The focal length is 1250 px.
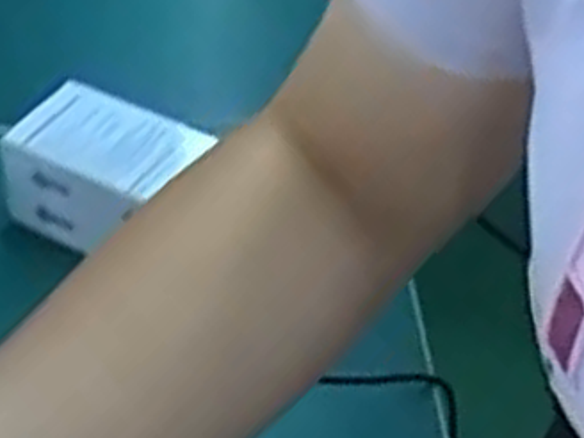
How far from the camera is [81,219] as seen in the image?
800mm

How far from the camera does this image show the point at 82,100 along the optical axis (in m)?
0.80

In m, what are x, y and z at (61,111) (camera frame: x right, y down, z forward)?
(-0.149, -0.069, 0.797)

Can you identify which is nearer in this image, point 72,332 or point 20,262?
point 72,332

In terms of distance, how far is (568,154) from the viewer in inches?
11.39

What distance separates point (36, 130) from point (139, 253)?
0.39 meters

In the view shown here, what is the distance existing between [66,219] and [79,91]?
8.6 cm

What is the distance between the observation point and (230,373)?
408 mm

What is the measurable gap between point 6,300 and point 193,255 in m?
0.38

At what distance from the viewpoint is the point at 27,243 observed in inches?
31.63

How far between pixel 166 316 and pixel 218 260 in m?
0.03

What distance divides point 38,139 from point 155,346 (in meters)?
0.41

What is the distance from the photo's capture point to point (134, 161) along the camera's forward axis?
0.77m

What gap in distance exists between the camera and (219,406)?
40.8cm

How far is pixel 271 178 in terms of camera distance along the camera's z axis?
41.7 centimetres

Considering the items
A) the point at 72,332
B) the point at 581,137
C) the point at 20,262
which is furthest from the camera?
the point at 20,262

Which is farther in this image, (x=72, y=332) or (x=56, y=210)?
(x=56, y=210)

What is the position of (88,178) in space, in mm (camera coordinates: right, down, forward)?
(-126, -24, 765)

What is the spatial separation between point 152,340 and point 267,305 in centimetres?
4.0

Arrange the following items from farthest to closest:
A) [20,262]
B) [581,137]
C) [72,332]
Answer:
[20,262] > [72,332] > [581,137]

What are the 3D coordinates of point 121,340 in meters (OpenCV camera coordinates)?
(-0.054, 0.039, 0.396)

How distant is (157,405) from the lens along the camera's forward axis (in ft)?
1.30
